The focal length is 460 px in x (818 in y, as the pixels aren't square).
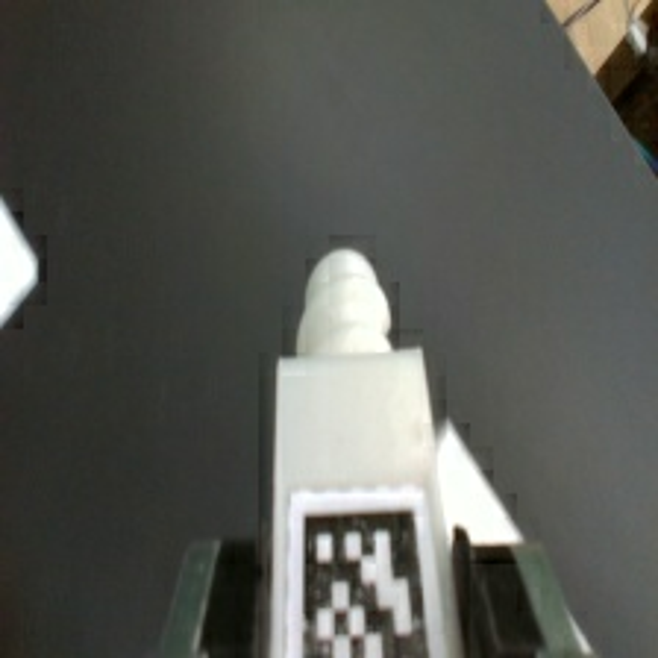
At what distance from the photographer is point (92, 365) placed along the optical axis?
18.3 cm

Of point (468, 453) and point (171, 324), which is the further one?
point (468, 453)

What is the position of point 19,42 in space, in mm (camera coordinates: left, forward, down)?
(132, 194, -66)

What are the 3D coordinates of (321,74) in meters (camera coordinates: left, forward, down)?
(0.006, 0.222, -0.067)

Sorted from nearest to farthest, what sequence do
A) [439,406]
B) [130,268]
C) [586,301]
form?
[130,268] → [439,406] → [586,301]

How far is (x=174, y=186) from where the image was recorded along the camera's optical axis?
7.86 inches

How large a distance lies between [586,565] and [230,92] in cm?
20.6

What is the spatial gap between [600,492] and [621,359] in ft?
0.136

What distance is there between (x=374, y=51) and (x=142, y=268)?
0.123 metres

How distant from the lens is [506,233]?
23.1cm

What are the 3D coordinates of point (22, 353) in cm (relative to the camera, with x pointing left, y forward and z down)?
(11.9, 17.8, 0.7)

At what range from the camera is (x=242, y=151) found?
0.208m

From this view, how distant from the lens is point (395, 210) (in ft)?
0.722

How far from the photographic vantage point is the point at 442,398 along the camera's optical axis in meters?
0.213

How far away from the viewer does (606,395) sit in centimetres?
23.2

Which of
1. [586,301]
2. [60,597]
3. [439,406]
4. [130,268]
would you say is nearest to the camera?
[60,597]

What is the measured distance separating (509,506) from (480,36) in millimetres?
136

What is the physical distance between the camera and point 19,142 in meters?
0.189

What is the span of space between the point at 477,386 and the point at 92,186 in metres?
0.175

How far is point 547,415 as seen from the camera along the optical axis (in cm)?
22.3

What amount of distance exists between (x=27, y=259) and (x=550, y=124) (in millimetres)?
248

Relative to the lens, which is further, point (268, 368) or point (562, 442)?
point (562, 442)
